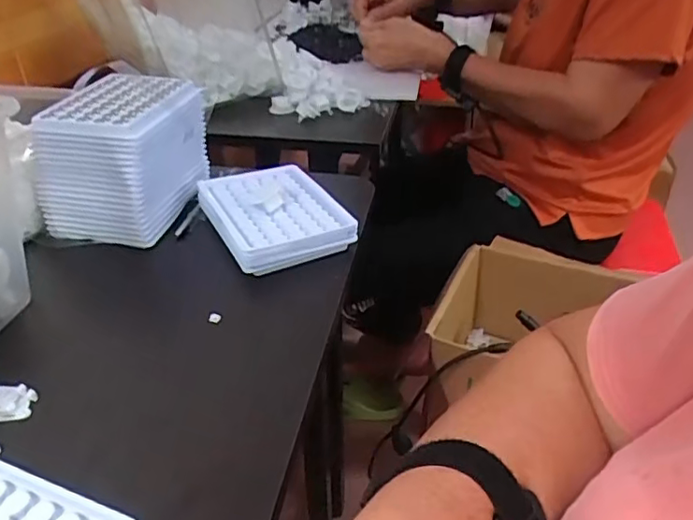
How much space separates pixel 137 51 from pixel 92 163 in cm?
26.6

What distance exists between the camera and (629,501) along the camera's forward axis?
0.714 ft

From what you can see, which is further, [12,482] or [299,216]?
[299,216]

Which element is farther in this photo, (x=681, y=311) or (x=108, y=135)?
(x=108, y=135)

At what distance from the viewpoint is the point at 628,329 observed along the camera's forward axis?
0.29 meters

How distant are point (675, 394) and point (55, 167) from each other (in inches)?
17.66

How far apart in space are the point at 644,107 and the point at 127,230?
690 mm

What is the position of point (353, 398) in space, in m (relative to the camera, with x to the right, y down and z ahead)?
(0.013, 0.286, 1.213)

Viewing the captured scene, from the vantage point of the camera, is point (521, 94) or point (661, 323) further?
point (521, 94)

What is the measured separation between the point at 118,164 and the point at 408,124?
58.1 centimetres

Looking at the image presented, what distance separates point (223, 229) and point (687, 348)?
0.33 m

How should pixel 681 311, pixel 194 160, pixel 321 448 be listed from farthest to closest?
pixel 321 448, pixel 194 160, pixel 681 311

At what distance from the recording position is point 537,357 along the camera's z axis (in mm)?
317

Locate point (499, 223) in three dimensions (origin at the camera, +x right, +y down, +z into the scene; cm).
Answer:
(24.2, -5.7, 92.7)

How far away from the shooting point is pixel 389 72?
2.674 ft

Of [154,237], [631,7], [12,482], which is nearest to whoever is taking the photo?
[12,482]

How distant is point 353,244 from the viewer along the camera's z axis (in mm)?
476

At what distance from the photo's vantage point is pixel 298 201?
49.9cm

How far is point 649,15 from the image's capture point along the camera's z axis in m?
0.69

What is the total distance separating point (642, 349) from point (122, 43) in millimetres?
640

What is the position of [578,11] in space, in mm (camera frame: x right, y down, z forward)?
(324, -347, 823)

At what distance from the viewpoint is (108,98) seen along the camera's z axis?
0.48 m

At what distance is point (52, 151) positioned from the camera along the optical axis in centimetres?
45.9
